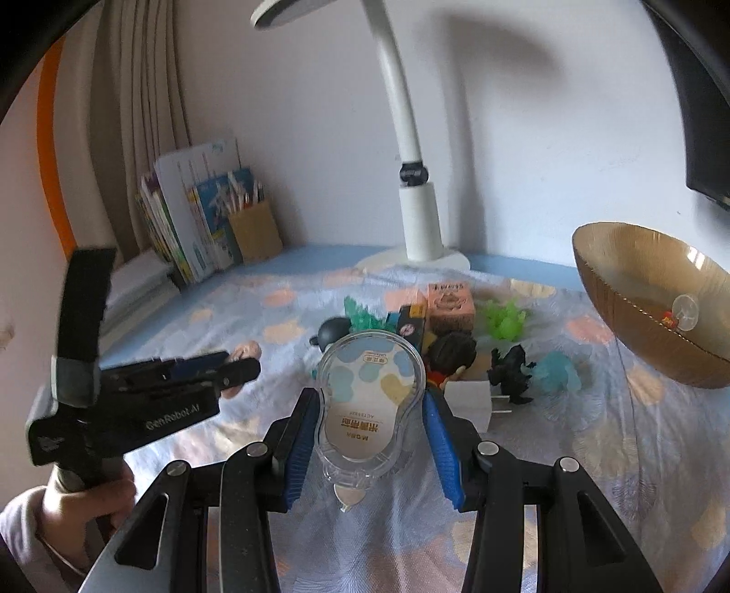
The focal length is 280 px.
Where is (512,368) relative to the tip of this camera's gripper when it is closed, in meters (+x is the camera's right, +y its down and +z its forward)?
(0.104, -0.004, 0.057)

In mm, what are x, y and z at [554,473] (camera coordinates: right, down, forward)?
(55, 45, 62)

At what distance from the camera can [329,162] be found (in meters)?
0.46

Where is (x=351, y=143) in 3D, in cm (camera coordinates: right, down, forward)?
(-3.1, -31.0, 41.3)

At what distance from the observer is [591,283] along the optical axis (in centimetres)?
17.7

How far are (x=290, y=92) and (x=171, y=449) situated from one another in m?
0.60

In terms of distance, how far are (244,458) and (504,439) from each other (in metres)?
0.16

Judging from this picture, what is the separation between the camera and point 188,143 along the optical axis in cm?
60.4

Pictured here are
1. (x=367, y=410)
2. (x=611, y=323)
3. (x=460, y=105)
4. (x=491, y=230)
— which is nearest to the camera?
(x=367, y=410)

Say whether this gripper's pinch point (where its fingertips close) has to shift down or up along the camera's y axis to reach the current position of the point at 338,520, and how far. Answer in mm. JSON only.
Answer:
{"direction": "down", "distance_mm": 77}

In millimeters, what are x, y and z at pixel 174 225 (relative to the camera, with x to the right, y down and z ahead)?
(-417, -211, 469)

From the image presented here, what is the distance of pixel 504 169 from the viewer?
1.036ft

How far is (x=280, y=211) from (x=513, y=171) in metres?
0.49

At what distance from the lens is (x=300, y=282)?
0.40 metres

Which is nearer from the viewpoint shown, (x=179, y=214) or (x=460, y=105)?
(x=460, y=105)

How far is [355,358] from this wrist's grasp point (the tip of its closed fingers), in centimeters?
2.2

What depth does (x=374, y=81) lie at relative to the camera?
32.1 cm

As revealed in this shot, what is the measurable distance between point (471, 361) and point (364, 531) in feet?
0.46

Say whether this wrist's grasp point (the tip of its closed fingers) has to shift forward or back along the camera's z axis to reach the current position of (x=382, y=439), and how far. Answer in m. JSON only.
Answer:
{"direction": "back", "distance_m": 0.024}

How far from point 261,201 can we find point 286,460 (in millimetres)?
579

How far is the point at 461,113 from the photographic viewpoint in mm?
297

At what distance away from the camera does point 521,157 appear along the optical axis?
29.2cm

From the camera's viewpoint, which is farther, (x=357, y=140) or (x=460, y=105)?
(x=357, y=140)

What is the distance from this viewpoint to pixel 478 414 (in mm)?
158

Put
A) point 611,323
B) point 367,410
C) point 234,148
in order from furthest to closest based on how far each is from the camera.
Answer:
1. point 234,148
2. point 611,323
3. point 367,410

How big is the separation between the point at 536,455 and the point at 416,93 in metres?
0.45
